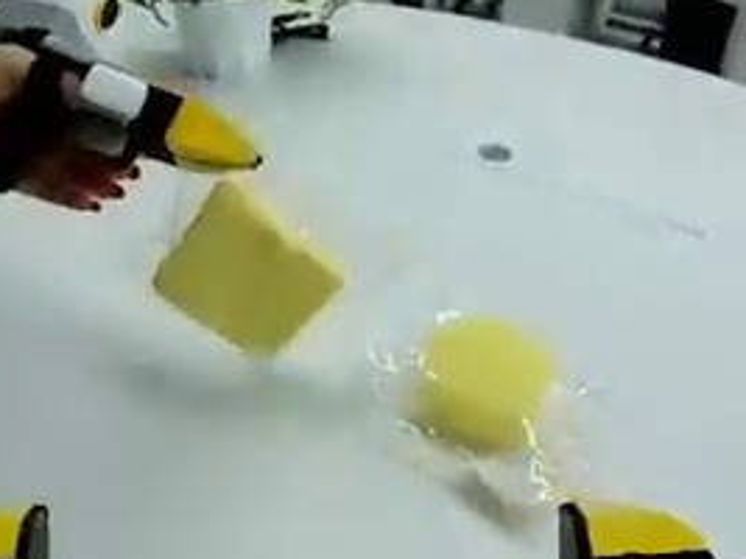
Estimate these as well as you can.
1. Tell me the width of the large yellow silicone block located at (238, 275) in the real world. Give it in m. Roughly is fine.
0.08m or so.
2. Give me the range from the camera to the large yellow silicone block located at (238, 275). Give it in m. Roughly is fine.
Around 0.32m.
